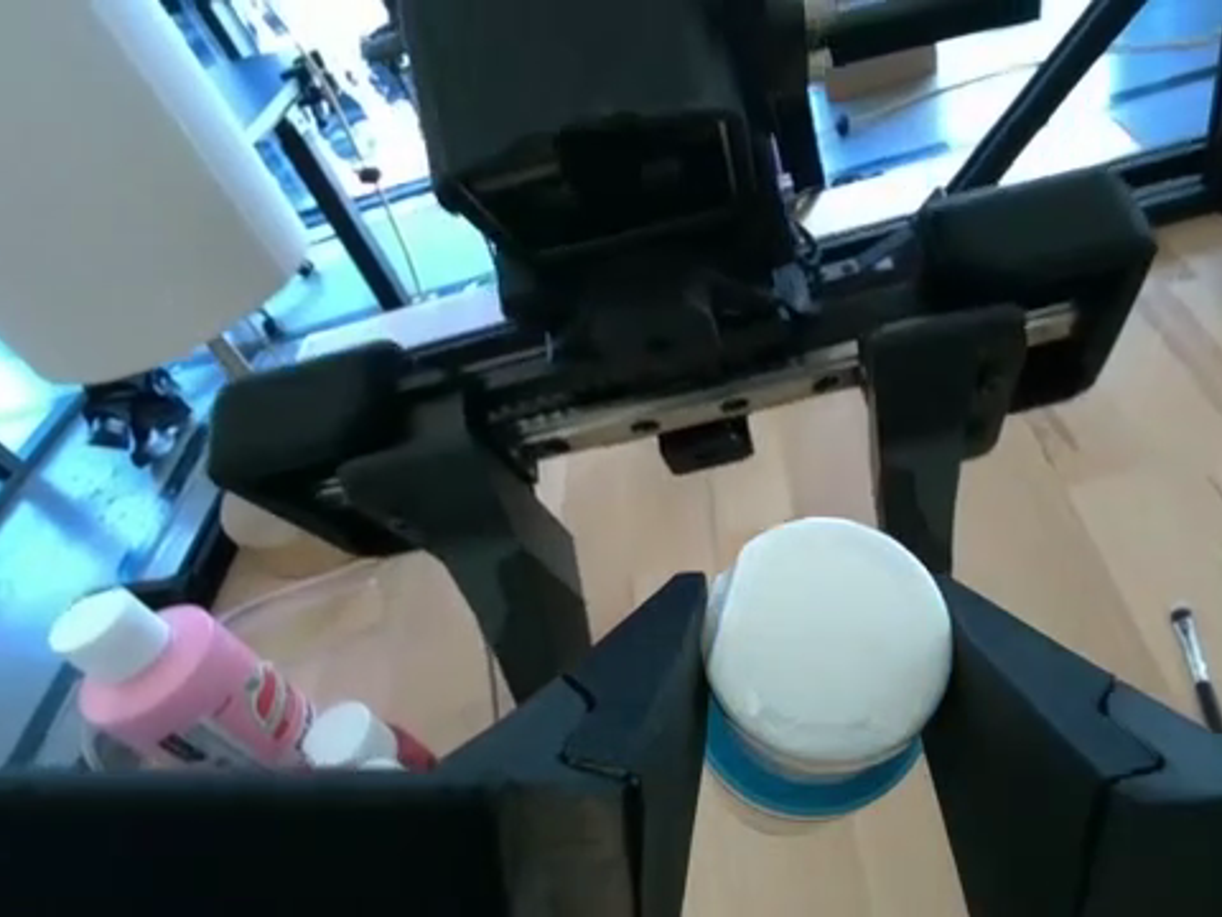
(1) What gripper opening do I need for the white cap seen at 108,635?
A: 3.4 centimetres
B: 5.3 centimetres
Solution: A
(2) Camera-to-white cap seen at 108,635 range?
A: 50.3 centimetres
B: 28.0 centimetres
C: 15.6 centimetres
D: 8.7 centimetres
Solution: B
